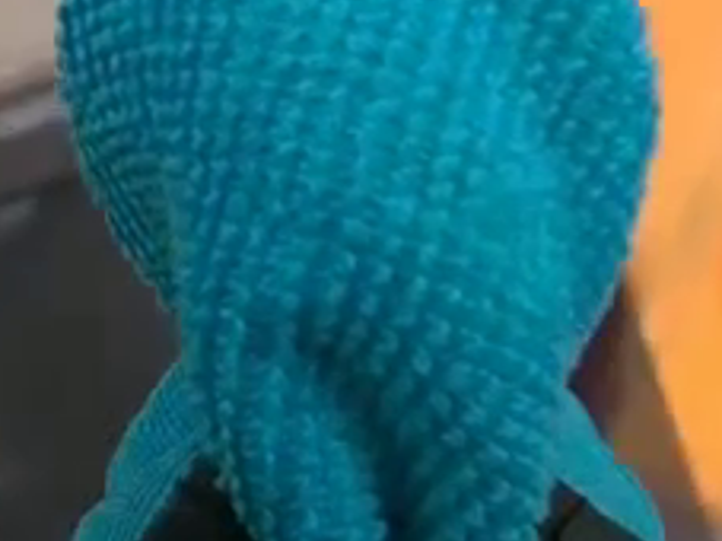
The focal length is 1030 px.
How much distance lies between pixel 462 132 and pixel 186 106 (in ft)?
0.055

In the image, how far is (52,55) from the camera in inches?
9.54

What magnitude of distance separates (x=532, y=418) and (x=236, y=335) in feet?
0.060

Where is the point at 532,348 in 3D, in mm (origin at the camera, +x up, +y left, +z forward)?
(-5, -10, 63)

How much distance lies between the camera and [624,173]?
0.068m

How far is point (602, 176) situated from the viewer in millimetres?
67

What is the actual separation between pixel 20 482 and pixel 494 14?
0.685ft

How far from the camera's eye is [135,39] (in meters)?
0.064

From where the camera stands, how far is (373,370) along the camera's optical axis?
61mm

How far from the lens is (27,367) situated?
240mm

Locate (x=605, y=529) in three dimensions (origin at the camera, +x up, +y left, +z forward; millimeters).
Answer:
(-18, -16, 73)

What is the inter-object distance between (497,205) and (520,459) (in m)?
0.015

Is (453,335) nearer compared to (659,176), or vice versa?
(453,335)

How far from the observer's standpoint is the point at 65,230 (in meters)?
0.243

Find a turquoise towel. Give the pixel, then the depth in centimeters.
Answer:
[373, 510], 6.3 centimeters

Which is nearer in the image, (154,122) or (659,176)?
(154,122)

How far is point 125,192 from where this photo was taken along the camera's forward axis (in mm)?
71
